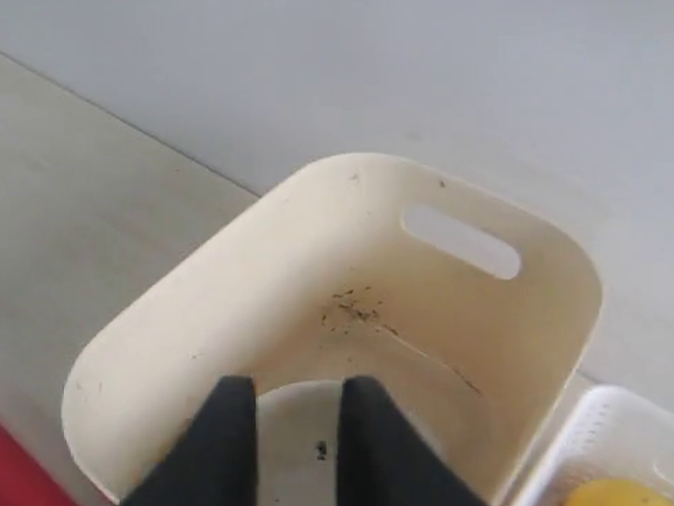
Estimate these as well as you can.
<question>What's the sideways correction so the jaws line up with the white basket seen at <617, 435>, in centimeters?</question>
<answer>17.2 cm right or so.</answer>
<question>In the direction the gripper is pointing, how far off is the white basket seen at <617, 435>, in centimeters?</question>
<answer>20.3 cm forward.</answer>
